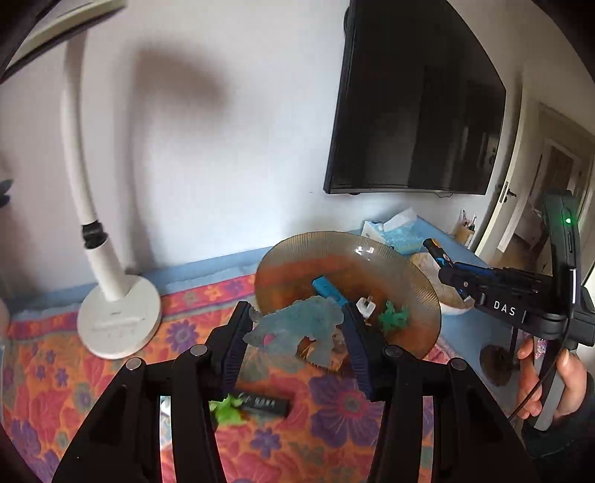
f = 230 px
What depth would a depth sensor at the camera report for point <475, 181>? approx. 24.9 inches
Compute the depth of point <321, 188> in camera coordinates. approx. 18.5 inches
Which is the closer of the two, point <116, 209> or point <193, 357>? point <193, 357>
